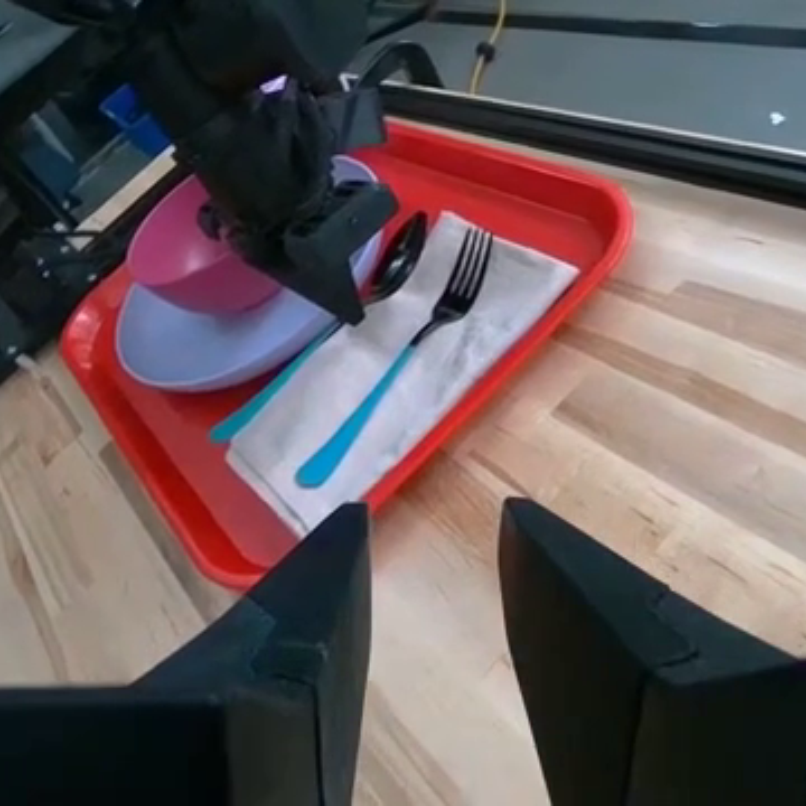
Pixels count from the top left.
the white napkin @ x=292, y=426 lateral side:
left
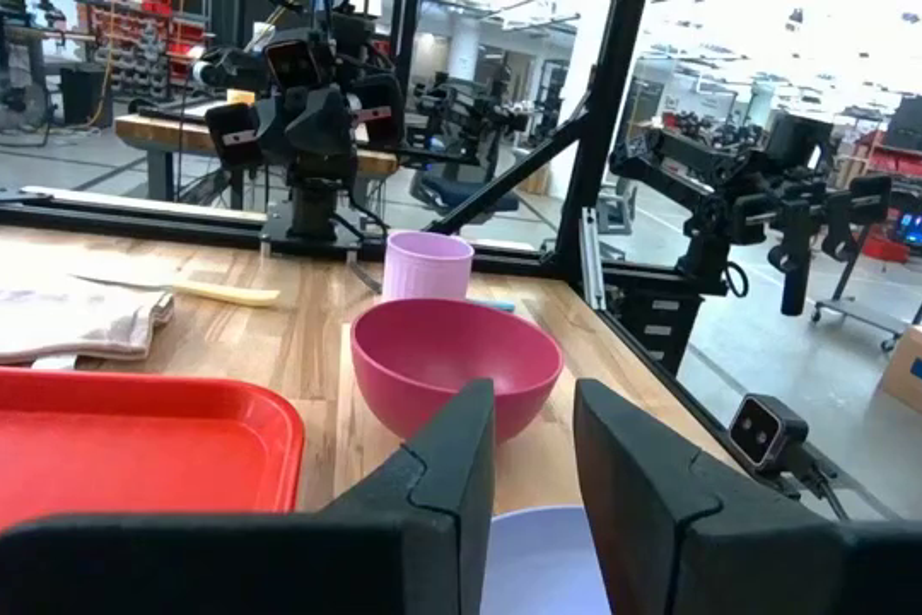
the bowl @ x=431, y=344 lateral side:
left
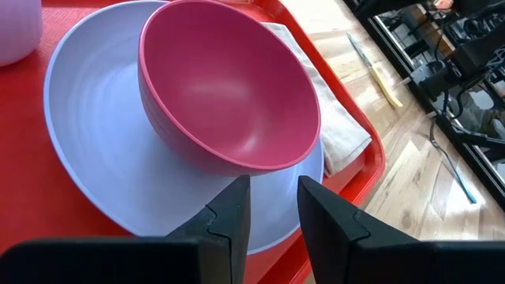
the cloth napkin @ x=346, y=139 lateral side:
right
